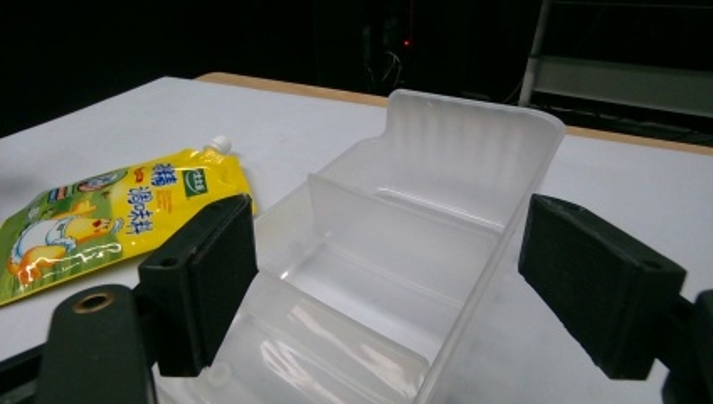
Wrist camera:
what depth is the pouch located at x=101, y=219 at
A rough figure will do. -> approximately 0.29 metres
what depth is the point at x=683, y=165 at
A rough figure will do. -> approximately 0.33 metres
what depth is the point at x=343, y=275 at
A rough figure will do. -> approximately 0.25 metres
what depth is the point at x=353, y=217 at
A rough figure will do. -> approximately 0.24 metres
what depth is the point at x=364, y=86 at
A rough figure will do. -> approximately 1.72 metres
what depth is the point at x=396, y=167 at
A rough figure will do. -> approximately 0.30 metres
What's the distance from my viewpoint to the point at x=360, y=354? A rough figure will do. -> approximately 0.16 metres
